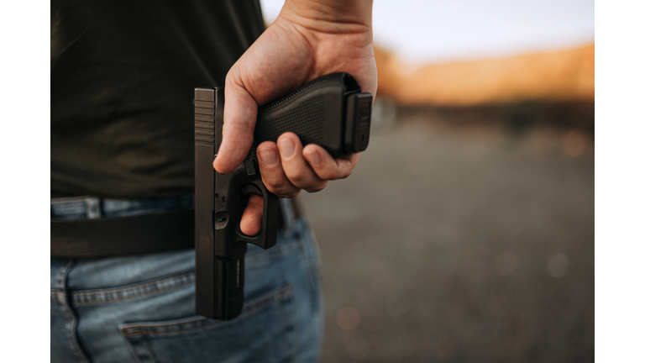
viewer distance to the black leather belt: 34.4 cm.
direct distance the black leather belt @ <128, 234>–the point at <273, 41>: 19.5 cm.
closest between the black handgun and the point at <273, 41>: The point at <273, 41>.
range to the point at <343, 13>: 30.0 cm.
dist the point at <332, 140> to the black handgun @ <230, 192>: 11.6 cm.
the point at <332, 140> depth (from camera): 30.7 cm.
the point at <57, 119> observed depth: 34.2 cm.
